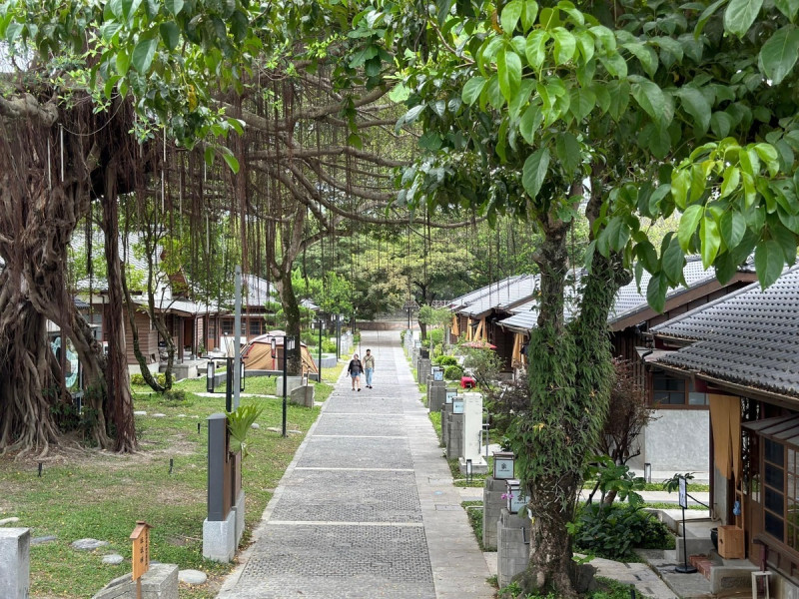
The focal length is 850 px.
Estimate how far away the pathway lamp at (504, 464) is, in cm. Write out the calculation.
Opposite edges: (503, 451), (503, 480)
True span ≈ 34.5 cm
Span in pixels = 480 - 451 = 29 px
Distance from the camera = focal length * true span / span in pixels = 850 * 34.5 / 29 = 1011.2 cm
